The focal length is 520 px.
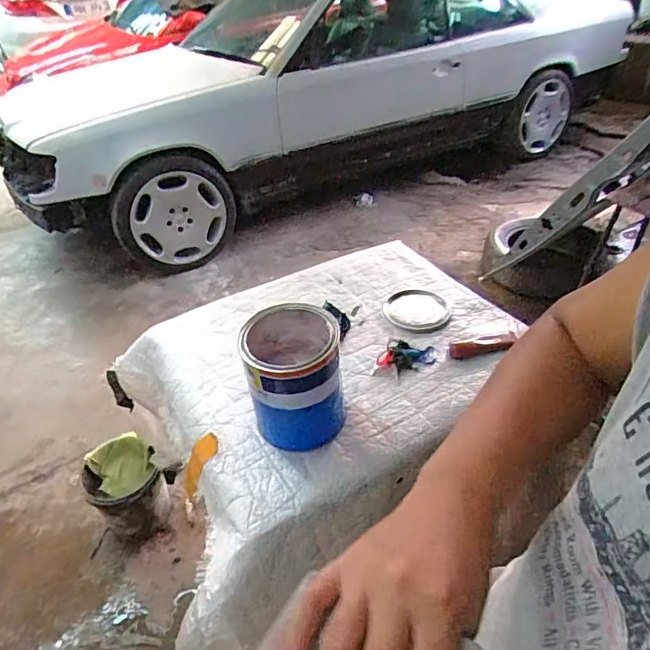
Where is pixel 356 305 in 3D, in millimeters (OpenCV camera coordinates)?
(75, -47, 1226)

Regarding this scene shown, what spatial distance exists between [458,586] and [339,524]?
59.3 centimetres

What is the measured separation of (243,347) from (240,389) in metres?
0.240

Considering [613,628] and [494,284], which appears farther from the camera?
[494,284]

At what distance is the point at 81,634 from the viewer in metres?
1.364

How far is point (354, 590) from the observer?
0.294m

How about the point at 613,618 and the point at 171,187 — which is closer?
the point at 613,618

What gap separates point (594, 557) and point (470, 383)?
689 mm

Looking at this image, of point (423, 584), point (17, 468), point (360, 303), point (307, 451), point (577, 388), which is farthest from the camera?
point (17, 468)

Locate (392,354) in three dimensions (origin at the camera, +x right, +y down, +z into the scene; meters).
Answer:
(0.139, 0.059, 1.055)

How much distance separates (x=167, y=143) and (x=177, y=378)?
1.954 metres

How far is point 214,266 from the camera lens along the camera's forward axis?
2.894 meters

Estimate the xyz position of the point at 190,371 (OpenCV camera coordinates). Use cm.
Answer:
(-28.2, 9.8, 108.2)

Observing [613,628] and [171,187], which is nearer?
[613,628]

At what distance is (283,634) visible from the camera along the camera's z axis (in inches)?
12.13

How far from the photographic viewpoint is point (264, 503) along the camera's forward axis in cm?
81.9

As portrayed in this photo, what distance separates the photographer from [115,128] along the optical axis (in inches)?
99.19

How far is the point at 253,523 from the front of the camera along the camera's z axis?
796 mm

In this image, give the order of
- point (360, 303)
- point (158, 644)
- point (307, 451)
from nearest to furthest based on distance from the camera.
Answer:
point (307, 451) < point (360, 303) < point (158, 644)

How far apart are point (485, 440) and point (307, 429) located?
22.43 inches

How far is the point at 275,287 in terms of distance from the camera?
1301mm

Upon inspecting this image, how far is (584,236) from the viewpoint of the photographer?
2526mm

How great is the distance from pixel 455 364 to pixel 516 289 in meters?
1.695
